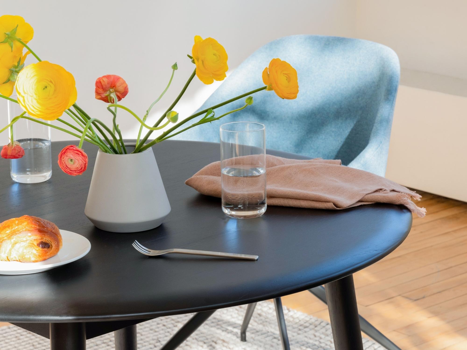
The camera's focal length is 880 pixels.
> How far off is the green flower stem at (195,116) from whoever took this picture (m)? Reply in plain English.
About 1.29 meters.
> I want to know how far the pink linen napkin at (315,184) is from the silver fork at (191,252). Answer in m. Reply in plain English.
About 0.34 meters apart.
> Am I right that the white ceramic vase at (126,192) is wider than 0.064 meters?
Yes
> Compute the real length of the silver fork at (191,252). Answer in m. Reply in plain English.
I'd put the silver fork at (191,252) at 0.18 meters.
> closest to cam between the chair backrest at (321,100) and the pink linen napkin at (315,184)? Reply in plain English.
Looks like the pink linen napkin.
